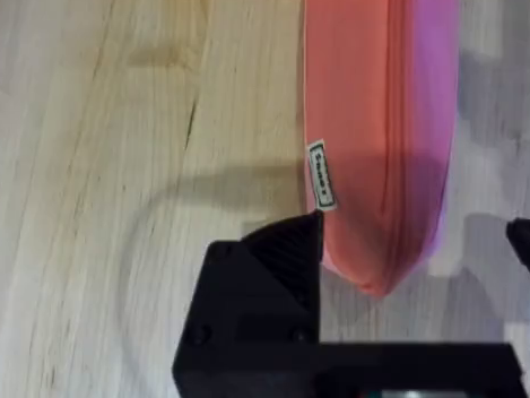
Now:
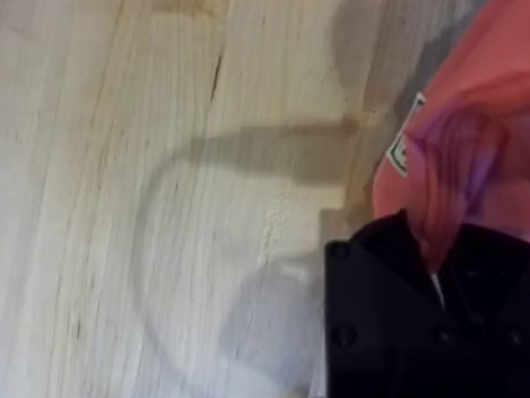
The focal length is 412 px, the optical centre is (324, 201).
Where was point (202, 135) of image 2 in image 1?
[178, 179]
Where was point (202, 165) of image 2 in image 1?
[178, 207]
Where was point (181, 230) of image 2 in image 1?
[157, 271]
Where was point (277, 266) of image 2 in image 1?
hidden
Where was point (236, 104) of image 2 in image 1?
[210, 148]
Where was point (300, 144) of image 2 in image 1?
[272, 184]
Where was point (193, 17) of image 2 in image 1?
[168, 69]
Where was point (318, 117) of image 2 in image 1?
[288, 158]
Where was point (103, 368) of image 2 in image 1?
out of view
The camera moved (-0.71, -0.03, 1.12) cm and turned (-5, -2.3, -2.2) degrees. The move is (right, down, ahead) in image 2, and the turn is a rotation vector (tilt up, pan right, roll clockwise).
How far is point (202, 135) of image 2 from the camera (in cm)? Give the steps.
Same point in image 1: (178, 179)
Lens distortion: small
Corrected for the turn = (178, 179) rotated by (5, 2.3, 2.2) degrees = (197, 138)
Disparity in x = 197 - 202 = -5 px, too small to triangulate
Depth by eye ≈ 24.9 cm
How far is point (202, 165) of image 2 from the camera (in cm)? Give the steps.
Same point in image 1: (178, 207)
Lens distortion: small
Corrected for the turn = (178, 207) rotated by (5, 2.3, 2.2) degrees = (197, 166)
Disparity in x = 197 - 202 = -5 px, too small to triangulate
Depth by eye ≈ 24.9 cm
